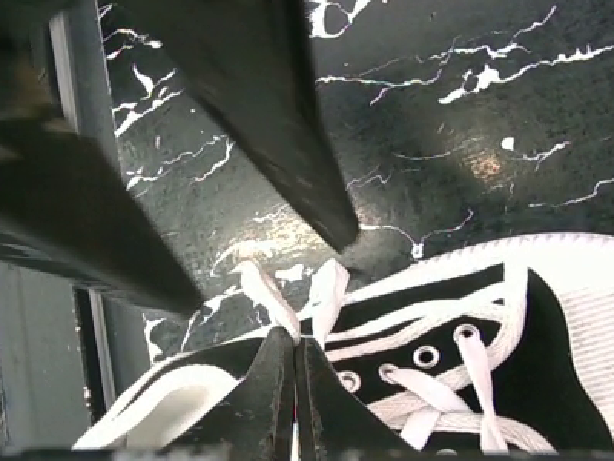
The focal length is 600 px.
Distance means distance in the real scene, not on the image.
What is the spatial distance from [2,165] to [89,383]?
0.763ft

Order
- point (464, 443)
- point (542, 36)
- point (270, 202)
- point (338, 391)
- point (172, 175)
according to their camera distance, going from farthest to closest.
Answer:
point (172, 175) > point (270, 202) > point (542, 36) > point (464, 443) > point (338, 391)

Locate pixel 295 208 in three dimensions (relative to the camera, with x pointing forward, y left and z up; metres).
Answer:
(0.128, 0.002, 0.005)

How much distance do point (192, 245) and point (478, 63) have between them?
0.16m

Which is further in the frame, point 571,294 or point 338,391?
point 571,294

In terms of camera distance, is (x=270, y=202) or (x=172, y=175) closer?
(x=270, y=202)

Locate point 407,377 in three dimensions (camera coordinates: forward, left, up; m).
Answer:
(0.196, -0.033, -0.048)

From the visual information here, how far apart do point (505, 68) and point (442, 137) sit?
0.04 m

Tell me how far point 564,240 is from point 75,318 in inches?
9.95

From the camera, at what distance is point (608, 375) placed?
0.18 m

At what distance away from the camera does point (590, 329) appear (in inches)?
7.48

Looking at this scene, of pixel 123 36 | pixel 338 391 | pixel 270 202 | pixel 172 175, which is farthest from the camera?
pixel 123 36

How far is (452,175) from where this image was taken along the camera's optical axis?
25.9 centimetres

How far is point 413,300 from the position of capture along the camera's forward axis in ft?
0.71

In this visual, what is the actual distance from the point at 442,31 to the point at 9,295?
0.914 feet

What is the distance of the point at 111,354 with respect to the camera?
324mm

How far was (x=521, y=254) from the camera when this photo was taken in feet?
0.68

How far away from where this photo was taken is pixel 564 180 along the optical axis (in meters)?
0.24

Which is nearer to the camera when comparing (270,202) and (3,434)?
(270,202)

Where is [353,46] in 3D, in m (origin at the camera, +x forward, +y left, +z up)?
(0.290, -0.022, 0.086)

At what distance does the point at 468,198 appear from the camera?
25.5 cm

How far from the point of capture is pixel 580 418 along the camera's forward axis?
0.608ft

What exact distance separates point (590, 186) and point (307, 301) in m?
0.13
